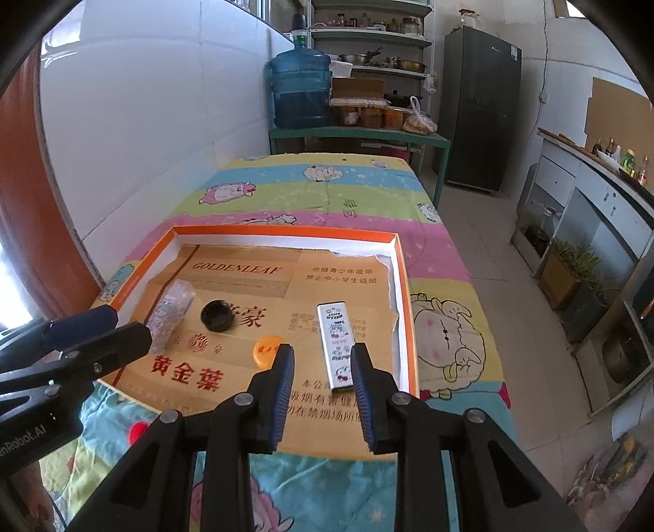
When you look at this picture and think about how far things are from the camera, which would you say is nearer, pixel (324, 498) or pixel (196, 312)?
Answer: pixel (324, 498)
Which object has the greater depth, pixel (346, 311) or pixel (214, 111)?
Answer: The more distant is pixel (214, 111).
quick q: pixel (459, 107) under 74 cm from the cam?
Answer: nope
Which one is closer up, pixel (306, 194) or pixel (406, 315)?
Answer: Pixel (406, 315) is nearer.
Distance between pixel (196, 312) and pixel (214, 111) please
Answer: Just about 59 cm.
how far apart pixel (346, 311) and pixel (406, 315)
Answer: Close to 5 cm.
